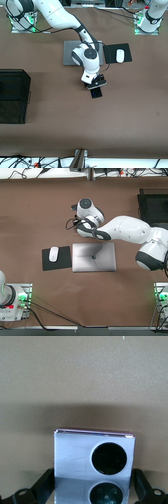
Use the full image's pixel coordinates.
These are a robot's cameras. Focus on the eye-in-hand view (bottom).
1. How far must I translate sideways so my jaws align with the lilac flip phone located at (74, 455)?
Left: 0.6 in.
